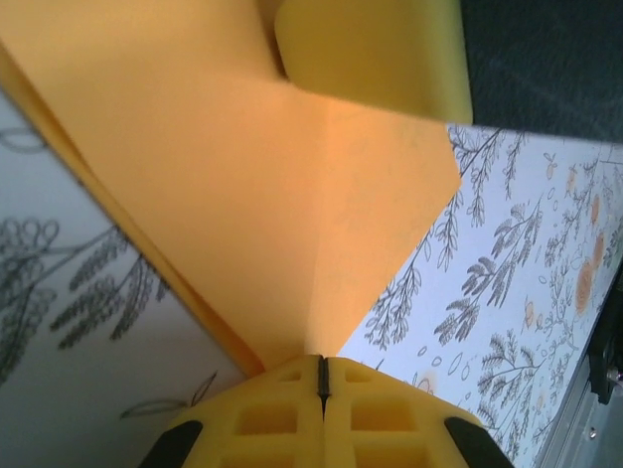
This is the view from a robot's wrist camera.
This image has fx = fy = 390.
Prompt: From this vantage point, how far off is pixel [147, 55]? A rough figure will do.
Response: about 0.06 m

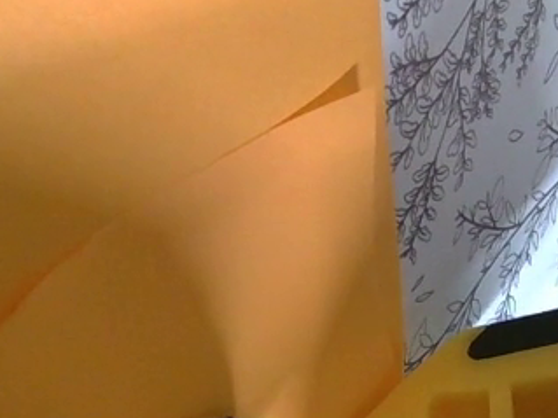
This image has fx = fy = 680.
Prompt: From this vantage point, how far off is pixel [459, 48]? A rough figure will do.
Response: about 0.11 m

